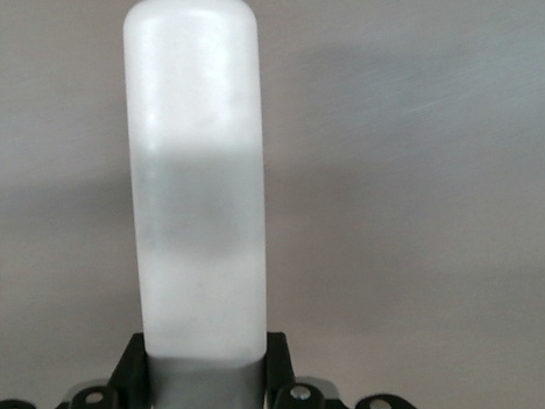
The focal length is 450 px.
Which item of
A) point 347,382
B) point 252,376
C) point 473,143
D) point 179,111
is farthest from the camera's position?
point 347,382

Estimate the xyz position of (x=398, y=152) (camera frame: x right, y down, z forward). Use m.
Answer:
(0.064, -0.027, 0.235)

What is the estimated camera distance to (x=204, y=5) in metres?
0.112

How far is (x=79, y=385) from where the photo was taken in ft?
0.873

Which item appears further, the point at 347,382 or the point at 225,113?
the point at 347,382

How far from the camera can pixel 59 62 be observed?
241 mm

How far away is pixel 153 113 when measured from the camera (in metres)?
0.117

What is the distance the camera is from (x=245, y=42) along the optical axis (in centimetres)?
11.9

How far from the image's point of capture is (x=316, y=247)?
0.808ft

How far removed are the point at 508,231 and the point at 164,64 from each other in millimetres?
198

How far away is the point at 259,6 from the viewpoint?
22.9cm

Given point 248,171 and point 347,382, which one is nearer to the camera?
point 248,171

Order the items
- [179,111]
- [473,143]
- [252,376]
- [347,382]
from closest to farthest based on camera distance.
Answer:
[179,111] < [252,376] < [473,143] < [347,382]

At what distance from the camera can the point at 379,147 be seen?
0.773 feet

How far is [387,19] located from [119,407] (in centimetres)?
20.6

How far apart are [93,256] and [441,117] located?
0.674 ft

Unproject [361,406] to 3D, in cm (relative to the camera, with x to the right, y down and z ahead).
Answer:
(2.2, 4.9, 11.3)

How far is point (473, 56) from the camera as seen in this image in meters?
0.225

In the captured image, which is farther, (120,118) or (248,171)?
(120,118)

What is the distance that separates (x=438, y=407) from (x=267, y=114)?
184mm

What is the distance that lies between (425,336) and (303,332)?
0.065 meters

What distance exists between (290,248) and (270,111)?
75mm

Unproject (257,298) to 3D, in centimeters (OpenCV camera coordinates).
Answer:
(-0.5, 2.8, 13.6)
